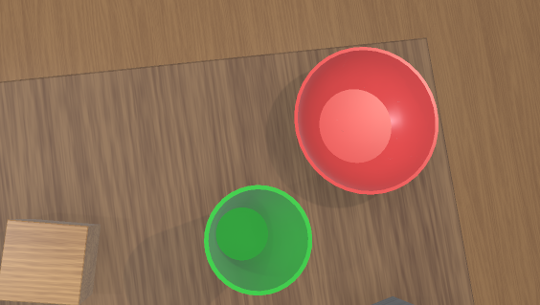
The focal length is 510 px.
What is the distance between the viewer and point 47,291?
37.1 centimetres

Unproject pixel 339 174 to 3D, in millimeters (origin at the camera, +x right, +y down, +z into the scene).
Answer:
(62, 20, 462)

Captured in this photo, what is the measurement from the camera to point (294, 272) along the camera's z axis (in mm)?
356

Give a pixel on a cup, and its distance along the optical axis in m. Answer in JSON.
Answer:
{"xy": [258, 240], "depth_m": 0.456}

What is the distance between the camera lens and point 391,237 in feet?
1.578

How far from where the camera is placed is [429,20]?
4.687ft

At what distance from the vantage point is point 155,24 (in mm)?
1301

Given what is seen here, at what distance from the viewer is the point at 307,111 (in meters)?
0.466

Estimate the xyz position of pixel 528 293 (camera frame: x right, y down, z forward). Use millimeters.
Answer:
(685, 375, 1381)

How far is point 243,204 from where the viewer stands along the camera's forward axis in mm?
434

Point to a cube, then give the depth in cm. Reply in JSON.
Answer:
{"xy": [48, 261], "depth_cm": 37.4}

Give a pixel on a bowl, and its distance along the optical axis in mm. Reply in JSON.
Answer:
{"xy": [366, 120], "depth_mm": 486}

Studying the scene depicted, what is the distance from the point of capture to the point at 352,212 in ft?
1.567
